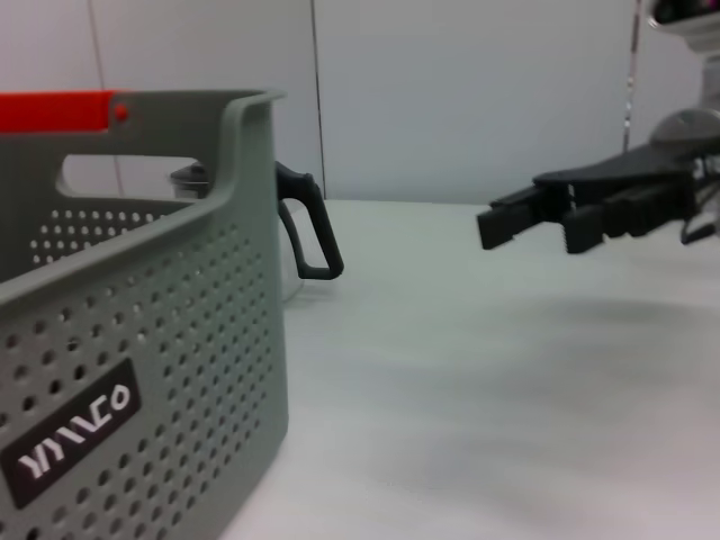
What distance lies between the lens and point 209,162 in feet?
1.27

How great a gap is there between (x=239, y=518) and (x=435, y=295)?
303 millimetres

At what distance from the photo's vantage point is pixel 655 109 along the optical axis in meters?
0.82

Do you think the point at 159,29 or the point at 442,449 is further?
the point at 159,29

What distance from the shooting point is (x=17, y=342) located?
0.654ft

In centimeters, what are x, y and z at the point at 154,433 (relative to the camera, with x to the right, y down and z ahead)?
(-7.5, 6.0, 26.1)

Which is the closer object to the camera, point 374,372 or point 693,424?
point 693,424

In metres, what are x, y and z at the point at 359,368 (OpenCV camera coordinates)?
(0.005, 0.065, 0.473)

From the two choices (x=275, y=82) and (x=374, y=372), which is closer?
(x=374, y=372)

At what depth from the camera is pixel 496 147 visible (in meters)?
0.89

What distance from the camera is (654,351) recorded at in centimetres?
47.3

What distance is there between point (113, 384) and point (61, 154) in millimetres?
238

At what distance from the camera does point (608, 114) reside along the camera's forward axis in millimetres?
837

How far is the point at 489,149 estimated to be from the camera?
2.920 feet

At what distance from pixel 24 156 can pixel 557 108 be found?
63.5cm

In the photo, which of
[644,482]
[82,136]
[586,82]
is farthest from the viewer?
[586,82]

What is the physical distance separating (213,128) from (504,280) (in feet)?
1.08

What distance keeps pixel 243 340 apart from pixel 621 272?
41.5 centimetres

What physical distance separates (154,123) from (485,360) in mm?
264

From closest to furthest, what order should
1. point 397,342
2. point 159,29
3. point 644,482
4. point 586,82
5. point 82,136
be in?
1. point 644,482
2. point 82,136
3. point 397,342
4. point 159,29
5. point 586,82

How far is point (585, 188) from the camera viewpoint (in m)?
0.38

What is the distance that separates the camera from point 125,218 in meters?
0.42

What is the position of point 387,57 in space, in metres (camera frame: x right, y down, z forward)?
(0.045, -0.281, 0.889)
